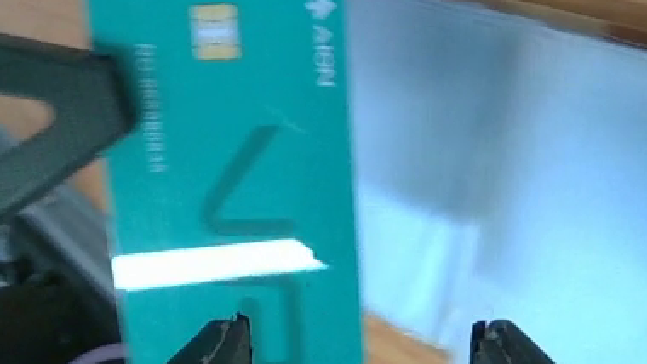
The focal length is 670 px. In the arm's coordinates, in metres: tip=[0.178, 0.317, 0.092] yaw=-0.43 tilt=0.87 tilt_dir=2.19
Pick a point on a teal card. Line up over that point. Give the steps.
Teal card: at (234, 158)
Spot straight below the gripper: (586, 265)
Error right in the picture ~ -0.049 m
Error up in the picture ~ 0.024 m
Picture right, in the arm's axes = (cos(yaw), sin(yaw)) = (cos(-0.43), sin(-0.43)) = (0.909, -0.417)
Picture up, in the arm's axes = (-sin(yaw), cos(yaw)) = (0.417, 0.909)
Move = error right * picture right + error up * picture up = -0.049 * (0.909, -0.417) + 0.024 * (0.417, 0.909) = (-0.035, 0.042) m
Goal = tip + move = (0.178, 0.317) + (-0.035, 0.042) = (0.143, 0.359) m
Length of the move = sqrt((-0.035)**2 + 0.042**2) = 0.055 m
Already lined up (within 0.02 m)? 0.055 >= 0.02, so no
